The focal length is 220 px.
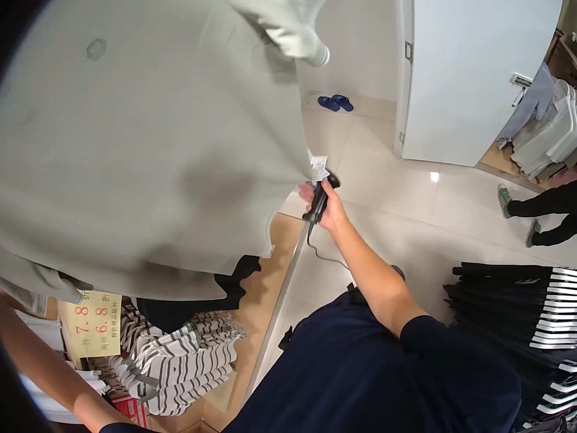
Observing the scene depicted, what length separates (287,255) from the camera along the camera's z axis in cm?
157.2

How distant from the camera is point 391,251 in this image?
1.348 meters

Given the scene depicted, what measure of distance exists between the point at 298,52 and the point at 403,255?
144.6 centimetres

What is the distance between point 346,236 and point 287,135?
0.993ft

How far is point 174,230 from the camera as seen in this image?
283mm

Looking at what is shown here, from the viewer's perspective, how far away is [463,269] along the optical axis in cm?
113.3

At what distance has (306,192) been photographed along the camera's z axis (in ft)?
1.982

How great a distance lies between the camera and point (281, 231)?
173.6 centimetres

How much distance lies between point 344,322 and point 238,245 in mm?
268

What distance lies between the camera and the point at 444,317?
102.6cm

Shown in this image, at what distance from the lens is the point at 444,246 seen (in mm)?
1226

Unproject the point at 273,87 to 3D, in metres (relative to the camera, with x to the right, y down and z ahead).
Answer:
(-0.020, -0.138, 0.209)

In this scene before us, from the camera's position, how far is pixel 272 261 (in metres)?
1.524

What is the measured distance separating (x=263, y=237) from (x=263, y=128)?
0.271 m

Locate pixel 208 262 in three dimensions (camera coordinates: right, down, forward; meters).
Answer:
(-0.167, 0.093, 0.426)

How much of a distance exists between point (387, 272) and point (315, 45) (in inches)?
15.99

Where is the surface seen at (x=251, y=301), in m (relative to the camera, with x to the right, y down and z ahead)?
(-0.288, 0.639, 1.565)
